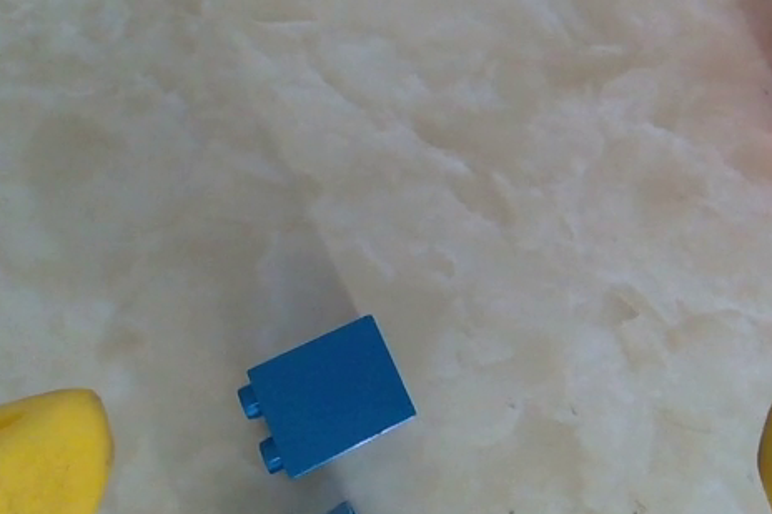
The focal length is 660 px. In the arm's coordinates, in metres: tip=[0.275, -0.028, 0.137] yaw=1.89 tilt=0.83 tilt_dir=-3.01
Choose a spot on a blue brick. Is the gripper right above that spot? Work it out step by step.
Blue brick: at (328, 395)
Spot straight below the gripper: (366, 429)
Gap right in the image ≈ -0.011 m
Gap up in the image ≈ 0.009 m
Image right, in the arm's axes = (cos(yaw), sin(yaw)) = (cos(1.89), sin(1.89)) = (-0.314, 0.949)
Image up, in the arm's axes = (-sin(yaw), cos(yaw)) = (-0.949, -0.314)
Move = gap right × image right + gap up × image up = -0.011 × (-0.314, 0.949) + 0.009 × (-0.949, -0.314) = (-0.005, -0.013) m
Goal = tip + move = (0.275, -0.028) + (-0.005, -0.013) = (0.270, -0.041) m
Length of the move = √((-0.005)² + (-0.013)²) = 0.014 m
Lined up (within 0.02 m)? 0.014 < 0.02, so yes
